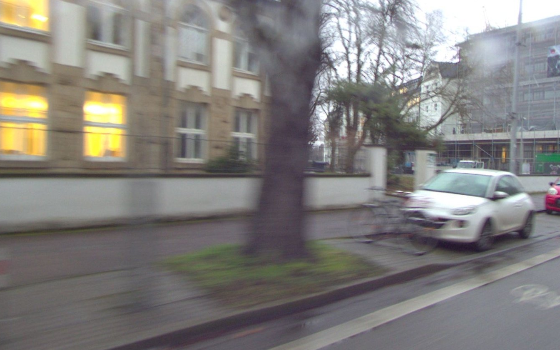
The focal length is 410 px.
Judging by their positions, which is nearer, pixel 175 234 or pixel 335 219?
pixel 175 234

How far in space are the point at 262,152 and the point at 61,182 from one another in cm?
419

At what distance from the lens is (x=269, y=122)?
17.5 ft

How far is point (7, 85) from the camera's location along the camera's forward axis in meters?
12.5

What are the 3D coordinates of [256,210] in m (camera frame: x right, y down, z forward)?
(-0.31, 0.46, 5.50)

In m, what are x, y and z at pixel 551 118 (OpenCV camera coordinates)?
(36.59, -7.36, 54.82)

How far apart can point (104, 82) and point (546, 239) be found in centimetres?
1315

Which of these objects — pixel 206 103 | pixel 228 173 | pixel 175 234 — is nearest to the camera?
pixel 175 234

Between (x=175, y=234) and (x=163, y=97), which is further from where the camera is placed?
(x=163, y=97)

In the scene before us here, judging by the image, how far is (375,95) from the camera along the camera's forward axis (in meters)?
21.9

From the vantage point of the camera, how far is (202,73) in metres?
15.9

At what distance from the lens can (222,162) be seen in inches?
384

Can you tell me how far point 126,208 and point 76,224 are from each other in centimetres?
93

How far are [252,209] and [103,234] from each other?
3530 mm

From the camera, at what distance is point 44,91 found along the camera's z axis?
12.8 m

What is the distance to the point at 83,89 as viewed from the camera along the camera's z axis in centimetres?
1323

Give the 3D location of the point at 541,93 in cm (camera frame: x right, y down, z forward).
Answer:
(3470, -1051, 5405)

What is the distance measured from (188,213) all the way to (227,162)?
4.83 ft

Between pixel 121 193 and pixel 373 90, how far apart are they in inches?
637

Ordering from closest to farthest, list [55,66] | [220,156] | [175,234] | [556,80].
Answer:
[175,234], [220,156], [55,66], [556,80]

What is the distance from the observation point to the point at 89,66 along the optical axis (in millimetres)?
13370

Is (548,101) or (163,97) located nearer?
(163,97)

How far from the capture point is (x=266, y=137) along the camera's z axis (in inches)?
212
